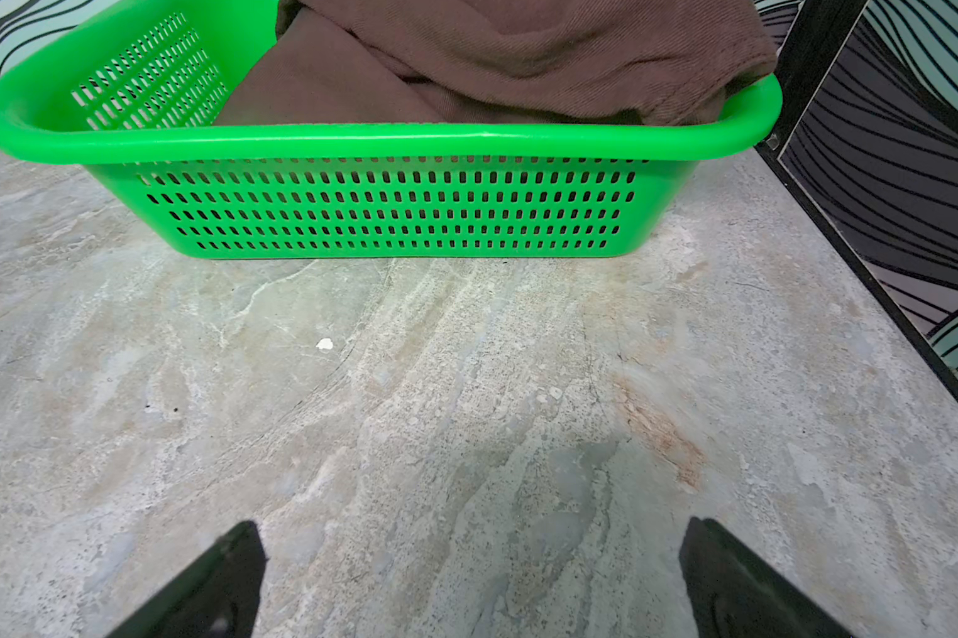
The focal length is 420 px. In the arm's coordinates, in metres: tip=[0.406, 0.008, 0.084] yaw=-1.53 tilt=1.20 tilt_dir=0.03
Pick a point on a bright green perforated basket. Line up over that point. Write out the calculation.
Bright green perforated basket: at (374, 204)
Spot straight below the gripper: (464, 608)
Gap right in the picture ≈ -0.046 m
Gap up in the picture ≈ 0.151 m
Picture right, in the arm's axes = (cos(yaw), sin(yaw)) = (cos(-1.53), sin(-1.53)) = (0.041, -0.999)
Picture up, in the arm's axes = (-sin(yaw), cos(yaw)) = (0.999, 0.041)
Move = gap right * picture right + gap up * picture up = -0.046 * (0.041, -0.999) + 0.151 * (0.999, 0.041) = (0.149, 0.052) m
Target = tip + move = (0.406, 0.008) + (0.149, 0.052) = (0.555, 0.060) m
Length of the move = sqrt(0.149^2 + 0.052^2) = 0.158 m
Lined up already (within 0.02 m)? 0.158 >= 0.02, so no
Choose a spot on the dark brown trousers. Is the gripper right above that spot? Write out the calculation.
Dark brown trousers: at (504, 28)
Spot straight below the gripper: (464, 608)
Gap right in the picture ≈ 0.019 m
Gap up in the picture ≈ 0.215 m
Picture right, in the arm's axes = (cos(yaw), sin(yaw)) = (cos(-1.53), sin(-1.53)) = (0.041, -0.999)
Picture up, in the arm's axes = (-sin(yaw), cos(yaw)) = (0.999, 0.041)
Move = gap right * picture right + gap up * picture up = 0.019 * (0.041, -0.999) + 0.215 * (0.999, 0.041) = (0.216, -0.010) m
Target = tip + move = (0.406, 0.008) + (0.216, -0.010) = (0.622, -0.002) m
Length of the move = sqrt(0.216^2 + (-0.010)^2) = 0.216 m
Lined up (within 0.02 m)? 0.216 >= 0.02, so no
